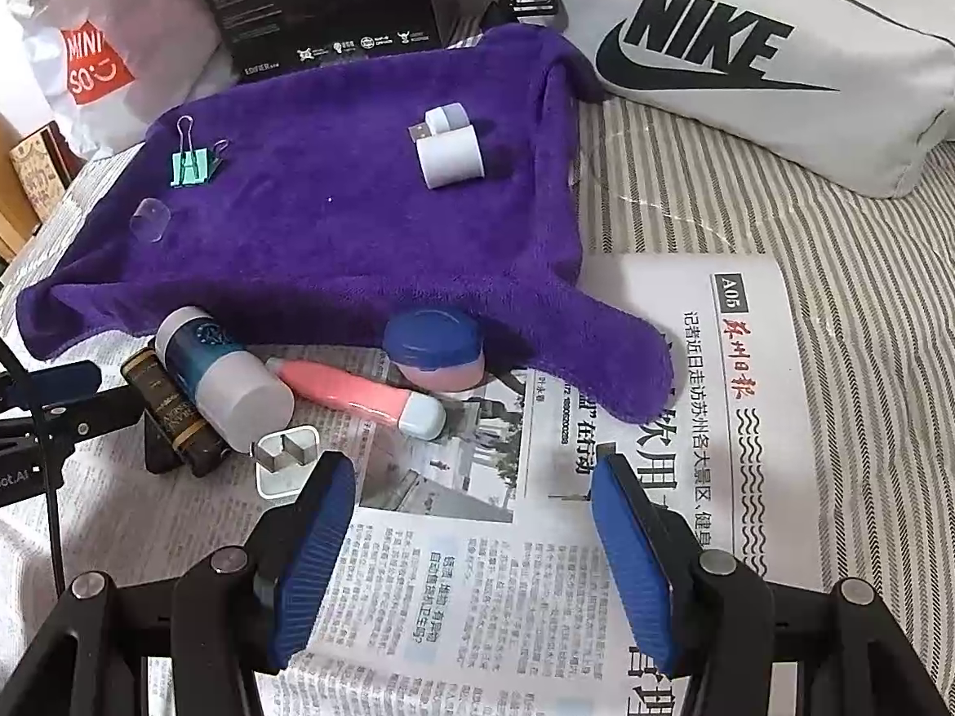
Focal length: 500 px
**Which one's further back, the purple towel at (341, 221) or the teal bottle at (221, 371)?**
Looks like the purple towel.

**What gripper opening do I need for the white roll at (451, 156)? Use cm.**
Just about 3.1 cm.

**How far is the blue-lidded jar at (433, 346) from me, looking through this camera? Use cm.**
Depth: 17.9 cm.

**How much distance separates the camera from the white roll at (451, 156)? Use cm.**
Its depth is about 24.8 cm.

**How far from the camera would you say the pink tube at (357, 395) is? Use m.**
Somewhere near 0.199 m.

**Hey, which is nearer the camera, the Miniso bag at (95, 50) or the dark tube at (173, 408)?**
The dark tube is the nearer one.

